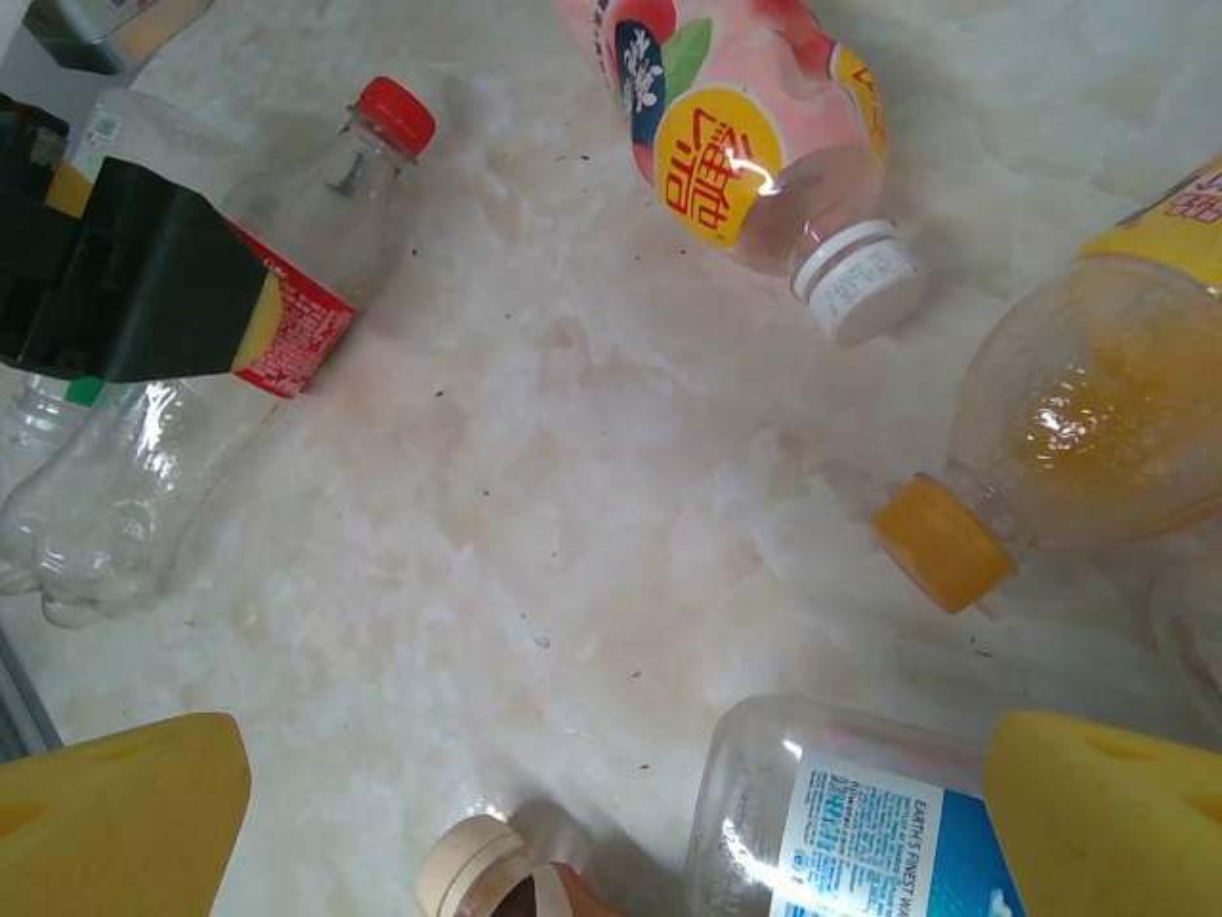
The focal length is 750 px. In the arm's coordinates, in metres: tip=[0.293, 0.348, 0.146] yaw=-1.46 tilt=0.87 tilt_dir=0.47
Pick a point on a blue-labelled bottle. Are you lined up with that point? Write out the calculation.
Blue-labelled bottle: at (860, 833)
Where the gripper would land if it went straight down: (754, 743)
Gap right in the picture ~ 0.020 m
Gap up in the picture ~ -0.016 m
Picture right, in the arm's axes = (cos(yaw), sin(yaw)) = (cos(-1.46), sin(-1.46)) = (0.111, -0.994)
Picture up, in the arm's axes = (-sin(yaw), cos(yaw)) = (0.994, 0.111)
Move = gap right * picture right + gap up * picture up = 0.020 * (0.111, -0.994) + (-0.016) * (0.994, 0.111) = (-0.014, -0.022) m
New position = tip + move = (0.293, 0.348) + (-0.014, -0.022) = (0.279, 0.326) m
Distance to move = sqrt((-0.014)**2 + (-0.022)**2) = 0.026 m
Lined up (within 0.02 m)? 0.026 >= 0.02, so no
